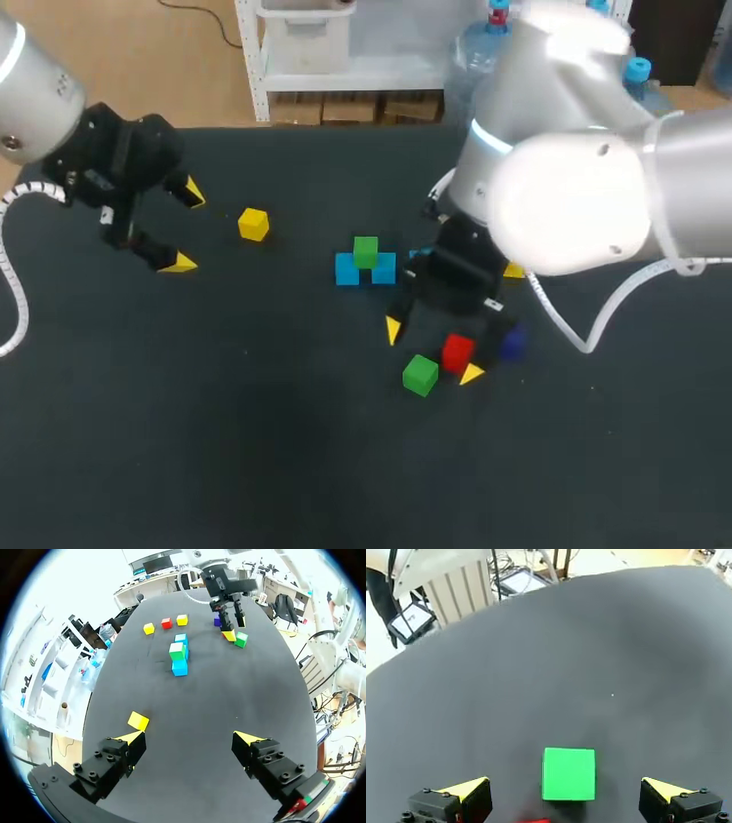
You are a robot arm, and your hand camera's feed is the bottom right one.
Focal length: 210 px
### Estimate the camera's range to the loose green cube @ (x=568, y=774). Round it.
About 4in from the camera.

